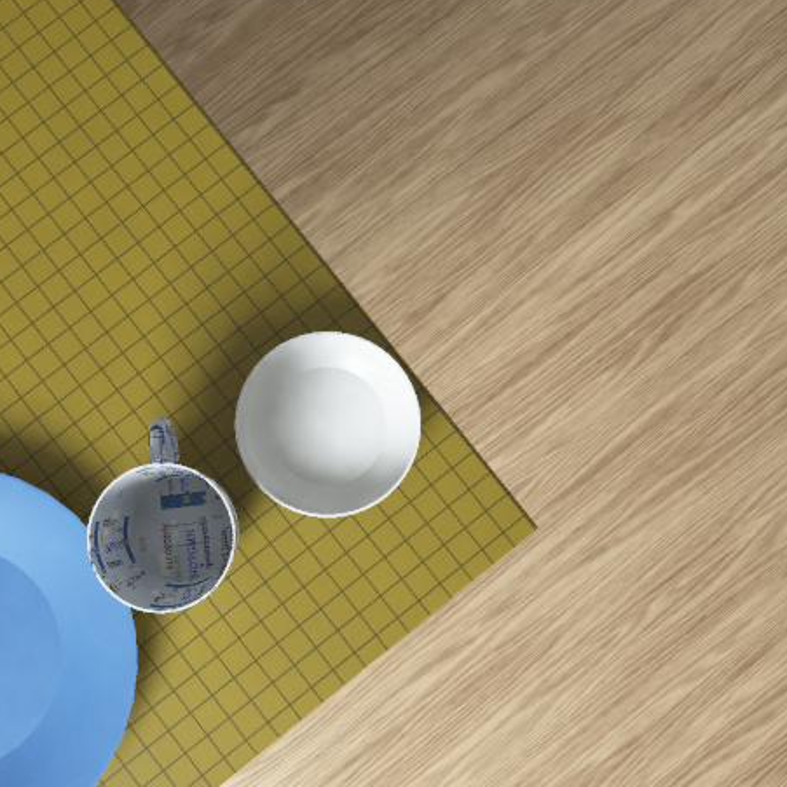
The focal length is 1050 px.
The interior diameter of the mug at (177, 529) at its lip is 9 centimeters.
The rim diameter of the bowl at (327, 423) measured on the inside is 12 centimeters.
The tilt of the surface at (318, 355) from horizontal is 36°.
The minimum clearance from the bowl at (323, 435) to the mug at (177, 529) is 2 centimeters.
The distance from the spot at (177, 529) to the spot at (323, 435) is 12 centimeters.
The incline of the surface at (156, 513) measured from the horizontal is 0°.
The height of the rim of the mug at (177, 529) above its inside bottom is 10 centimeters.
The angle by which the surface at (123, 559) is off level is 85°.
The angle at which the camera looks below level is 84°.
